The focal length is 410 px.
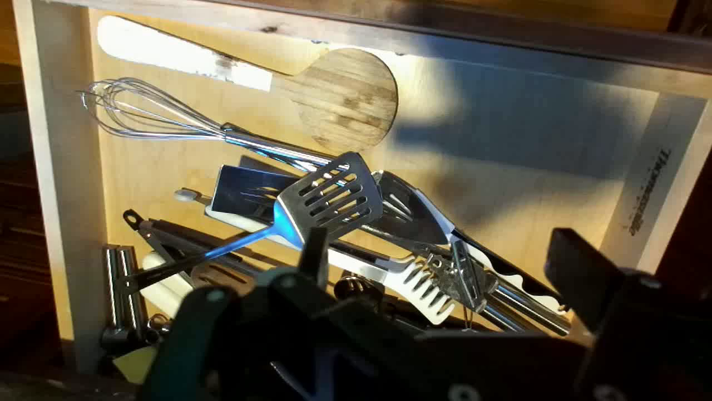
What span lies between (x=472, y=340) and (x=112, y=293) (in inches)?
20.85

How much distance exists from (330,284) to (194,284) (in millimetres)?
159

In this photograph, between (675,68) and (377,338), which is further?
(675,68)

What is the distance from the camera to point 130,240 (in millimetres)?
494

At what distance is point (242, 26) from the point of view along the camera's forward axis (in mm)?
360

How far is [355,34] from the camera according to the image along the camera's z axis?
33.7 centimetres

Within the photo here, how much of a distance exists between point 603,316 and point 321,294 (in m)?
0.088

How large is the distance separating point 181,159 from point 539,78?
1.240 feet

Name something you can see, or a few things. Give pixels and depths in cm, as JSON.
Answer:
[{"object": "metal can opener", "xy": [512, 298], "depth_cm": 44.9}, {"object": "slotted turner", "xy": [339, 195], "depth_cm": 41.9}]

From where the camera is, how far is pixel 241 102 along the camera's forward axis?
42.3 cm

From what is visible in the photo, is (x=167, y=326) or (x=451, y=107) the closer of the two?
(x=451, y=107)

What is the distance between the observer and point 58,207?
0.420 metres

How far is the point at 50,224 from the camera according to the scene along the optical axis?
42.7cm

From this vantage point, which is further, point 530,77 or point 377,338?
point 530,77

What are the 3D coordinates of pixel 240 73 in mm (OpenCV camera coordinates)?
(-119, -129, 408)

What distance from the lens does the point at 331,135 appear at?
0.420 m

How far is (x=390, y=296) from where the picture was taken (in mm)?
458

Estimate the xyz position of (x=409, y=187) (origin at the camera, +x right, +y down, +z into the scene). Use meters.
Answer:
(0.053, -0.015, 0.427)
